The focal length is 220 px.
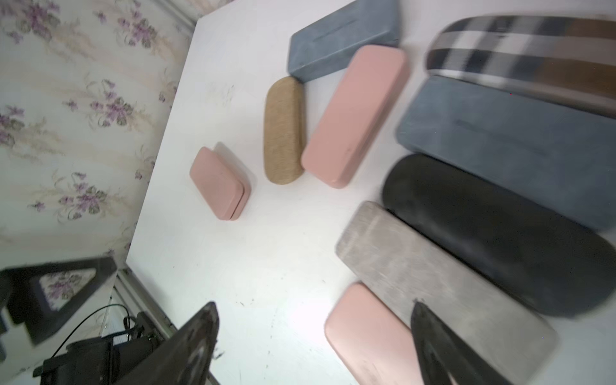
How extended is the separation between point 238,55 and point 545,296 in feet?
1.872

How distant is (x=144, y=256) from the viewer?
0.547 m

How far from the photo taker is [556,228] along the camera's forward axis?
145 mm

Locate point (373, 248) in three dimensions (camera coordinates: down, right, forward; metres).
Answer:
(0.052, 0.064, 0.210)

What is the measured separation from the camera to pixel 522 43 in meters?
0.173

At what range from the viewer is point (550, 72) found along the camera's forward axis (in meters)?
0.161

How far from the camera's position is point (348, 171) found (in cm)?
25.7

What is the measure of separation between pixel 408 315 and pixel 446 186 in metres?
0.107

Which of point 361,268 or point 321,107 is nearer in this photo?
point 361,268

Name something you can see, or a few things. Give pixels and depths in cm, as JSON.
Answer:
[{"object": "grey case", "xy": [432, 276], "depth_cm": 17.9}, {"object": "black case", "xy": [493, 233], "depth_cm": 16.3}]

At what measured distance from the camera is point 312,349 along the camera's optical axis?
25.7 cm

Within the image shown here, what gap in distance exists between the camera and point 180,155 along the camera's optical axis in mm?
540

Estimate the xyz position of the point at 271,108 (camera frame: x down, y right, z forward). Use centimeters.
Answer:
(-11.8, -5.5, 33.0)

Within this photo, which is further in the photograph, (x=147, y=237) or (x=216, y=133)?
(x=147, y=237)

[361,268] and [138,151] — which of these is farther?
[138,151]

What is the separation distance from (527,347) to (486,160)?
0.407 ft

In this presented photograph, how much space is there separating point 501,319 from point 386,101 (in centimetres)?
20.9

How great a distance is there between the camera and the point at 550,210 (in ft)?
0.485
